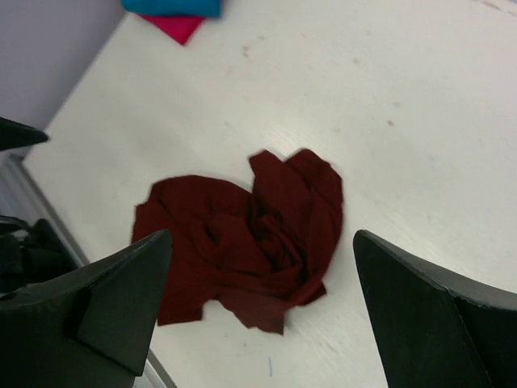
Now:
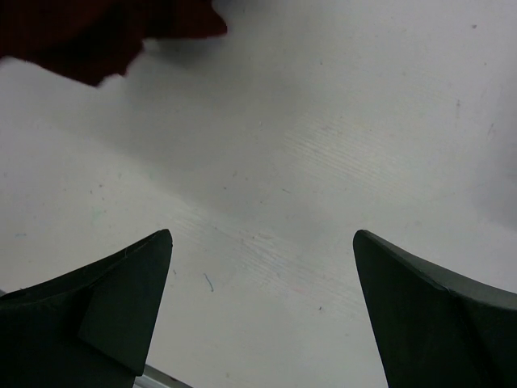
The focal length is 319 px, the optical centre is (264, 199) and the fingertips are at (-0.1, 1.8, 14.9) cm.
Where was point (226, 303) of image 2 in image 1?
out of view
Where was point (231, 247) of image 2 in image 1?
[299, 345]
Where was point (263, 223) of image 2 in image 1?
[333, 335]
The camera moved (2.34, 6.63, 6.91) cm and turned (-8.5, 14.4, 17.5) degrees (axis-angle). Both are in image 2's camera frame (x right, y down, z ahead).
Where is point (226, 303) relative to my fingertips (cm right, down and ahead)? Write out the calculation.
Same point in image 1: out of view, so can't triangulate
Estimated depth ≈ 38.3 cm
Right of the camera = (x − centre x) × depth / focal length = (226 − 264) × 38.3 / 319 = -4.6 cm
Down from the camera = (y − centre y) × depth / focal length = (303 − 199) × 38.3 / 319 = 12.5 cm
From the fingertips = (right, down, depth) − fingertips = (-4.6, 12.5, 38.3) − (-0.1, 1.8, 14.9) = (-4.5, 10.7, 23.4) cm
Would the fingertips close on that exact spot? no
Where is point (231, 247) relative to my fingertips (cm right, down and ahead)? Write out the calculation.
Same point in image 1: (299, 345)
Lens distortion: small
Without the rotation = (299, 345) rotated by (8.5, -14.4, -17.5) degrees = (253, 286)
Shift in y = 286 − 247 = 39 px
Pixels from centre = 286 − 199 = 87 px
Depth = (focal length × move down − pixels from centre × move ahead) / shift = (319 × 6.63 − 87 × 6.91) / 39 = (2114.97 − 601.17) / 39 = 1513.8 / 39 = 38.8 cm
Right of the camera = (x − centre x) × depth / focal length = (231 − 264) × 38.8 / 319 = -4.0 cm
Down from the camera = (y − centre y) × depth / focal length = (247 − 199) × 38.8 / 319 = 5.8 cm
From the fingertips = (right, down, depth) − fingertips = (-4.0, 5.8, 38.8) − (-0.1, 1.8, 14.9) = (-3.9, 4.0, 23.9) cm
Would the fingertips close on that exact spot? no
